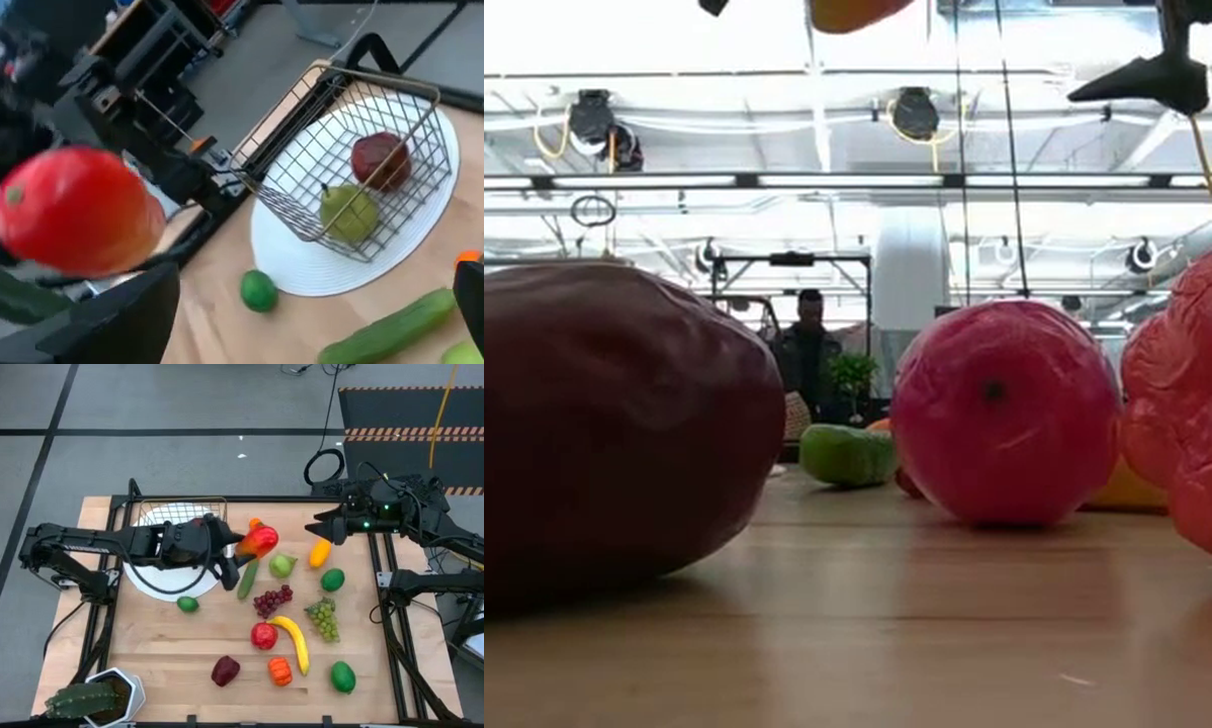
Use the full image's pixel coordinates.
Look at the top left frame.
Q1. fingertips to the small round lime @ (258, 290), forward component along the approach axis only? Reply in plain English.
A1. The remaining forward travel before the fingers are even with the small round lime @ (258, 290) is 0.368 m.

